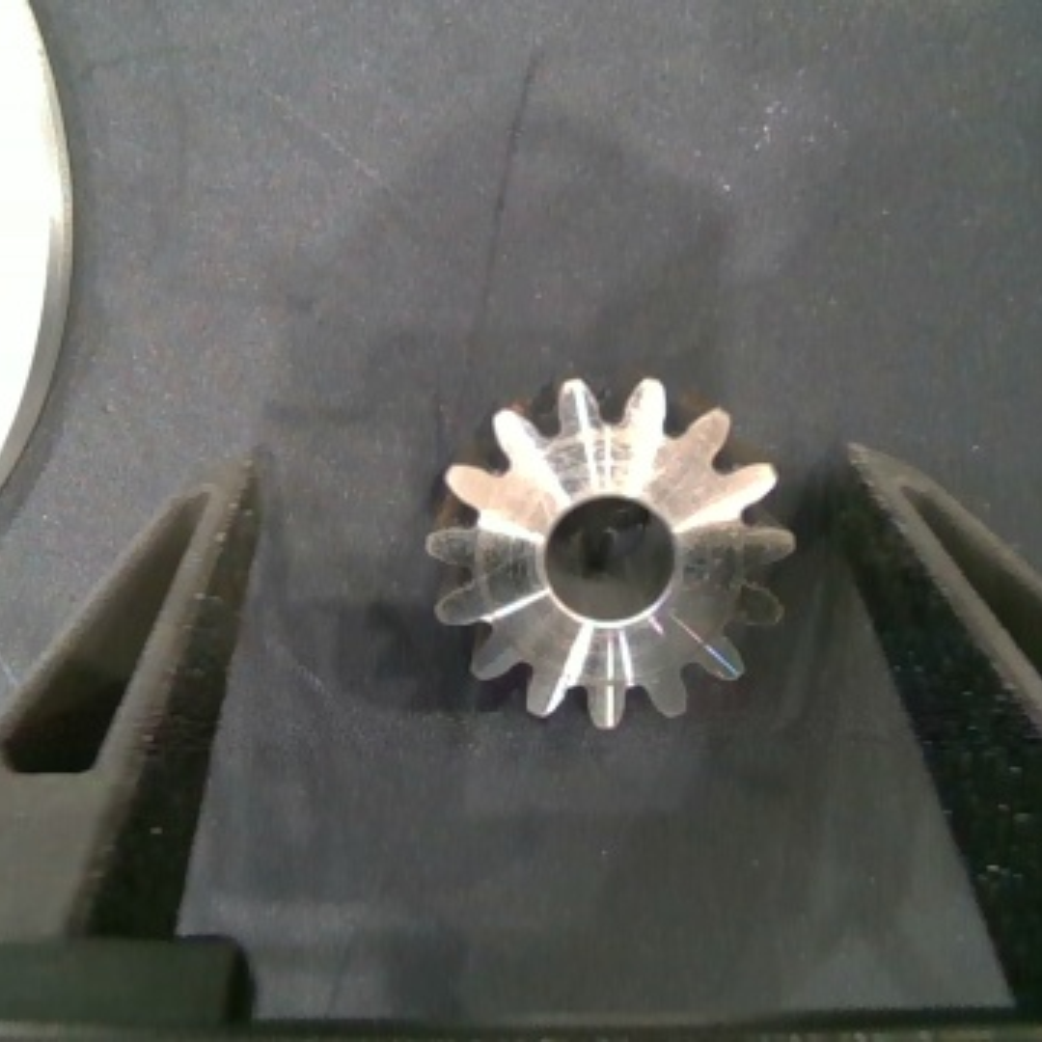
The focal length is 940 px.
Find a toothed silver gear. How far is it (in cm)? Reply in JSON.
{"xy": [609, 623], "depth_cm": 10.9}
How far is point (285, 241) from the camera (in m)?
0.125
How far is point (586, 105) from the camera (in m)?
0.119
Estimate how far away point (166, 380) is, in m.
0.131
